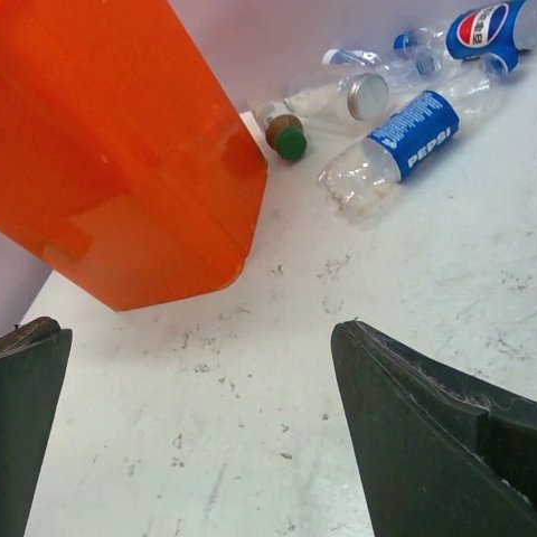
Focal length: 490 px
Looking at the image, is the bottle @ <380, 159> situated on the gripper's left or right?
right
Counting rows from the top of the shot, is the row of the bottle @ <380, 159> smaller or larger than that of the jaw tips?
smaller
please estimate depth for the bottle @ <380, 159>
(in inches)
19.2in
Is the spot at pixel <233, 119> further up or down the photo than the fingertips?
up
